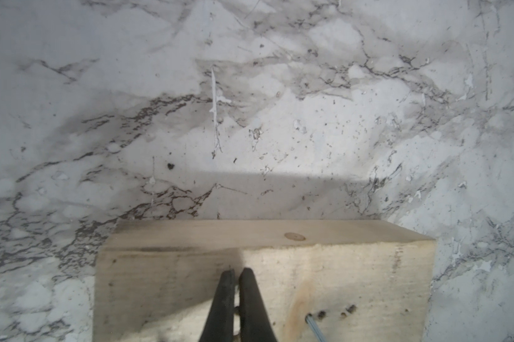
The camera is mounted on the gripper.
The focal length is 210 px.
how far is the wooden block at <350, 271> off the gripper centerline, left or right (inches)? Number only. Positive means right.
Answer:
+2.2
